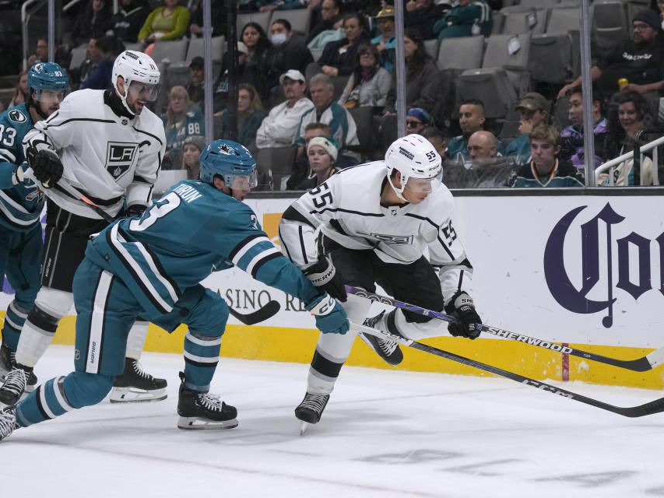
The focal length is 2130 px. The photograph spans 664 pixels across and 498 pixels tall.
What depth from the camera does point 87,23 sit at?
1321cm

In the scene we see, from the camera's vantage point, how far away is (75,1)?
13182 millimetres

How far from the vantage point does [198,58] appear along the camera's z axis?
12.3m

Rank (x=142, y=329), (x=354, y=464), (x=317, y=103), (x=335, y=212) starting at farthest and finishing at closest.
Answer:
(x=317, y=103)
(x=142, y=329)
(x=335, y=212)
(x=354, y=464)

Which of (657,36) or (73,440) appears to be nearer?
(73,440)

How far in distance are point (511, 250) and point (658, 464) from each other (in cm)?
355

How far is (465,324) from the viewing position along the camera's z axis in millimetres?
7554

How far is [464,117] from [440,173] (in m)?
0.32

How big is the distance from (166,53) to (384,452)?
246 inches

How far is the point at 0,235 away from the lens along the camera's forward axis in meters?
8.79

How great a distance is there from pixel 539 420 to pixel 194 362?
1.29 metres

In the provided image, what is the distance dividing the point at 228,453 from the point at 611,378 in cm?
293

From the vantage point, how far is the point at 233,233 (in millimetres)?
6626

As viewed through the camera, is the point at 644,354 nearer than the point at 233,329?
Yes

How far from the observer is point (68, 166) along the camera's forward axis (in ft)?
27.4

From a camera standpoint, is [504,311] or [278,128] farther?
[278,128]

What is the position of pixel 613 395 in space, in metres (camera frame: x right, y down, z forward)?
(1.16, 0.60, 8.76)

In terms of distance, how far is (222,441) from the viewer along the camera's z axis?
708cm

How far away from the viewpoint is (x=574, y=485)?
5714mm

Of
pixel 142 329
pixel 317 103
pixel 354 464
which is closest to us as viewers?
pixel 354 464

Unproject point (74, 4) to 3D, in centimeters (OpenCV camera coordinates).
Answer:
(-160, -152, 1320)

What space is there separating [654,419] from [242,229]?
6.22ft

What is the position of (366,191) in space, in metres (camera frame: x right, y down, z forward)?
(0.12, -0.20, 7.50)
